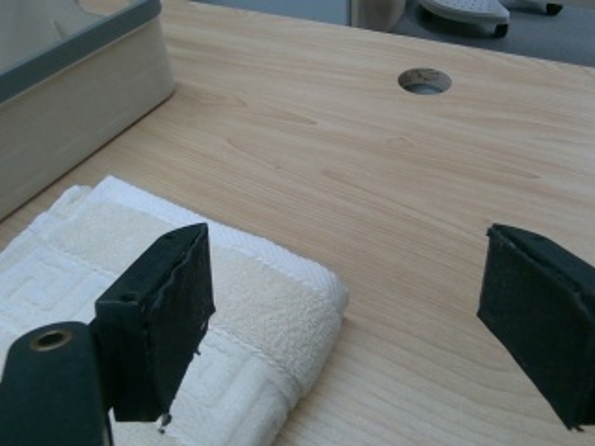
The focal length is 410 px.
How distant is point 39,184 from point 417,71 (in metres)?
0.34

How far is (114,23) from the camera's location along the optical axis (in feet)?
0.99

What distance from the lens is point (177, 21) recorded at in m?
0.52

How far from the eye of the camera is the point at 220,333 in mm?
173

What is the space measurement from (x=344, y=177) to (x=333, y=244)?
0.06 m

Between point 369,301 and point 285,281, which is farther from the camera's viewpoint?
point 369,301

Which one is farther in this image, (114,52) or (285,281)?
(114,52)

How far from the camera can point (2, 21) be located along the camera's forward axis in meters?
0.40

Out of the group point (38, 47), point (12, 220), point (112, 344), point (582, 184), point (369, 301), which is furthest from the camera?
point (38, 47)

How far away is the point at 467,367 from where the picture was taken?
195 mm

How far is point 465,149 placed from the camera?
30.4cm

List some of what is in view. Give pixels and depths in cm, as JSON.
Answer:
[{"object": "towel", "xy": [251, 296], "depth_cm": 18.3}]

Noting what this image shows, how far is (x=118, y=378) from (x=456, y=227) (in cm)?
22.9

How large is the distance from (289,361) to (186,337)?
97mm

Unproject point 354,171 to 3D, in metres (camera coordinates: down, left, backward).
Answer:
(-0.038, -0.042, -0.297)

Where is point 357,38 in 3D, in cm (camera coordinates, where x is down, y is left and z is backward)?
(-20.5, -6.8, -44.5)

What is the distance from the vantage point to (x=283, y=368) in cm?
16.7

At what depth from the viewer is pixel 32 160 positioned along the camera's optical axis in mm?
290
